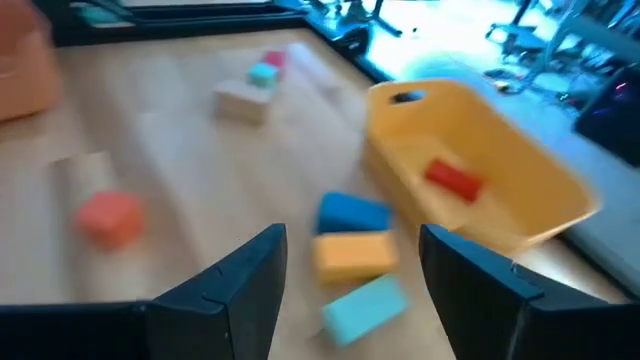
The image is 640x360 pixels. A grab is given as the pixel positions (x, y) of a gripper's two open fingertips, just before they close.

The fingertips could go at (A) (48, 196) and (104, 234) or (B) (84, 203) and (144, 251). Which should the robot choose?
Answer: B

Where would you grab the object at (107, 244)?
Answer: [[68, 235], [153, 228]]

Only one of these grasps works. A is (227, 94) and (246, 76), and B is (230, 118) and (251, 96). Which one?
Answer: B

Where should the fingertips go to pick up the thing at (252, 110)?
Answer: [[205, 101], [280, 113]]

